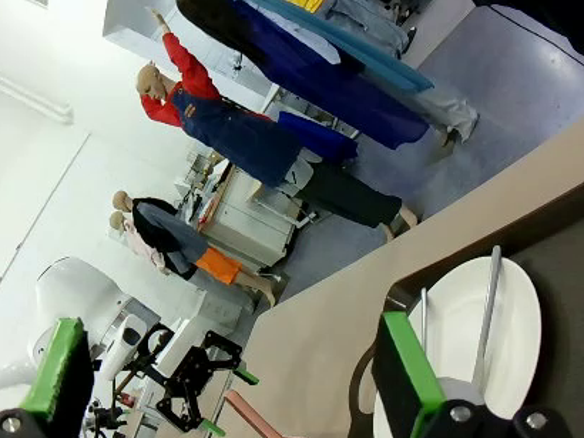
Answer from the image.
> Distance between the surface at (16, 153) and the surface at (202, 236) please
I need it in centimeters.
215.7
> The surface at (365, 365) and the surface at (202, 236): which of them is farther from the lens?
surface at (202, 236)
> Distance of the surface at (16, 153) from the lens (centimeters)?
470.5
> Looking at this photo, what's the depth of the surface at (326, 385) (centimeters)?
81.0
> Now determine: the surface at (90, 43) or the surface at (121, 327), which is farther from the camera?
surface at (90, 43)
